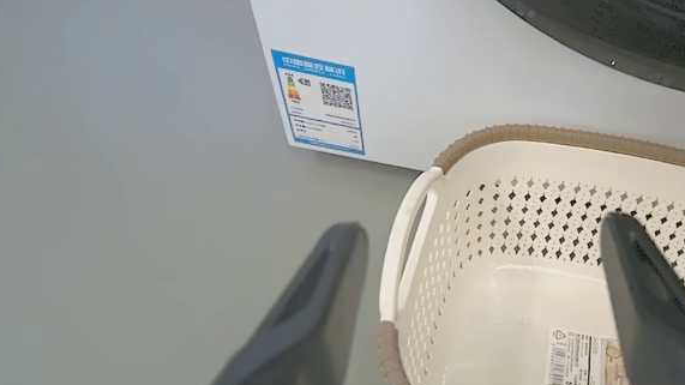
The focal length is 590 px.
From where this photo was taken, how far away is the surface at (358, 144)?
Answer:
Its depth is about 0.525m.
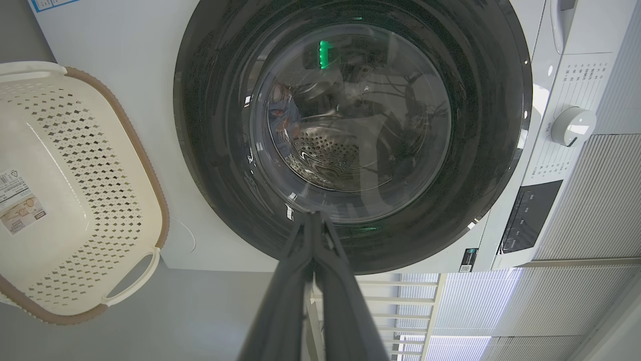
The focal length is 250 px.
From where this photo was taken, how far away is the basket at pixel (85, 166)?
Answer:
Its depth is about 0.384m.
